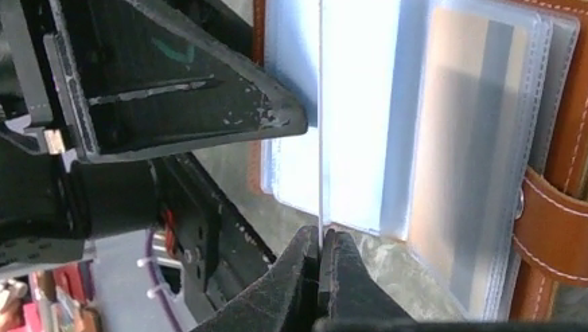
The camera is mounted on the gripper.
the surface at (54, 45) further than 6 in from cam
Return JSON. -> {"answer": true}
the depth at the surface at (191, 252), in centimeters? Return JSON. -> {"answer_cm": 42.8}
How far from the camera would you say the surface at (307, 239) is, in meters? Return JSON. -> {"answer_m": 0.137}
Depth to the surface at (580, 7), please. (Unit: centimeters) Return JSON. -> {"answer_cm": 13.2}
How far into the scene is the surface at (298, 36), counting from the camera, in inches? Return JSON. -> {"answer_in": 8.7}
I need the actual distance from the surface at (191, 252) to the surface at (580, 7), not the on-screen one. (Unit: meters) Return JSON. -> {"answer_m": 0.342}
